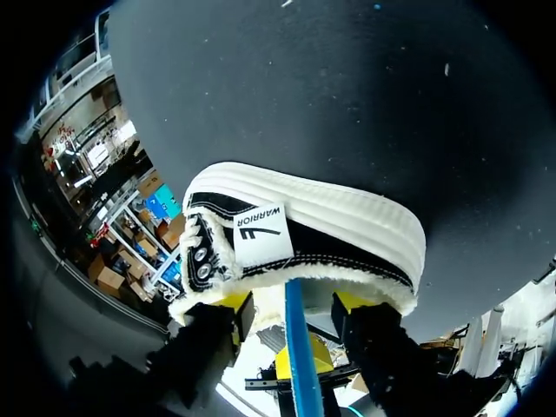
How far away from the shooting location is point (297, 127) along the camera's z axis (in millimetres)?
94

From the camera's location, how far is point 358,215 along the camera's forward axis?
8.6 centimetres

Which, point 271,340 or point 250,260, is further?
point 271,340

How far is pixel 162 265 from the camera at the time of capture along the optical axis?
2320 mm

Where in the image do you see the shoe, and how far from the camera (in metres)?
(305,226), 0.095 metres

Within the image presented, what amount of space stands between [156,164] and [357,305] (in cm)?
48.0

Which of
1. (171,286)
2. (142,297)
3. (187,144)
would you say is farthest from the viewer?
(171,286)

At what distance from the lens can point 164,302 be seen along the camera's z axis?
289.4cm

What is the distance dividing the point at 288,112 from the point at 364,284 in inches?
3.85

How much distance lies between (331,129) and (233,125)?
7.8 centimetres

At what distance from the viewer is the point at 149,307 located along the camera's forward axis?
2.603 metres

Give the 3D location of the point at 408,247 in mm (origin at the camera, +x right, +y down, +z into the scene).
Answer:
(57, 12, 74)

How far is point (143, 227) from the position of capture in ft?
6.350

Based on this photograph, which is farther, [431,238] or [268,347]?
[268,347]

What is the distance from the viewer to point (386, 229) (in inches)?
3.05

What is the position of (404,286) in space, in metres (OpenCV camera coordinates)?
(0.053, 0.030, 0.069)

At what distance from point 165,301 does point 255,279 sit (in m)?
4.165

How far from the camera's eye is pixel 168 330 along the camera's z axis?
2.932 m

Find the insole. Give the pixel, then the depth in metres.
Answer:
(298, 347), 0.066 metres
